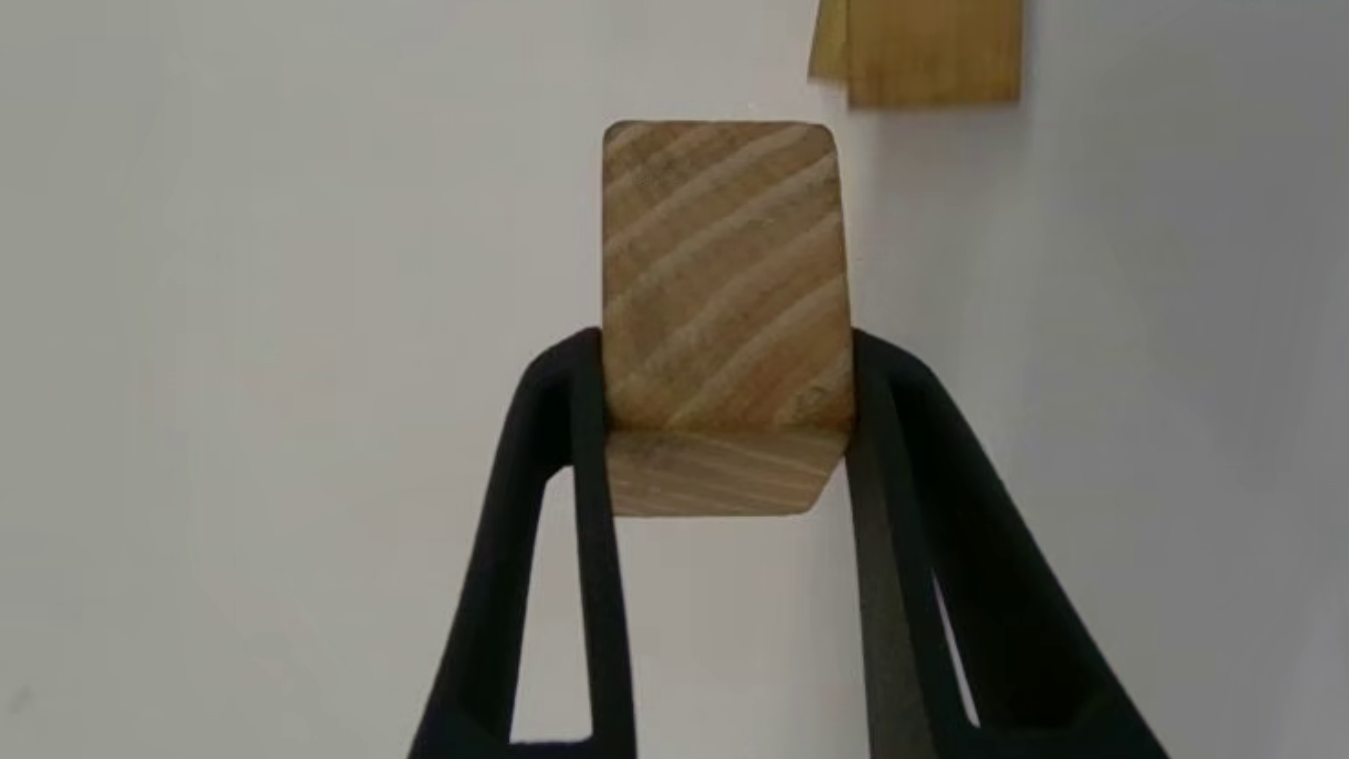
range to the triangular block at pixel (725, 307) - 0.116 m.
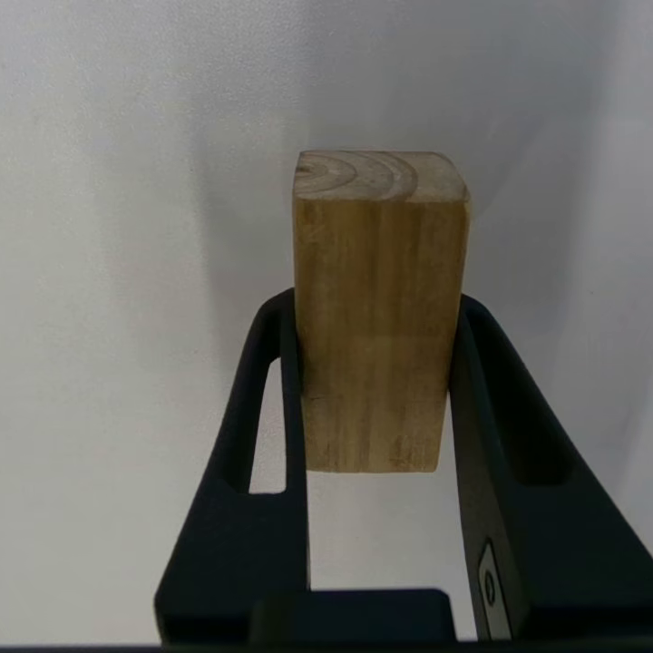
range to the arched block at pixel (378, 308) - 0.102 m.
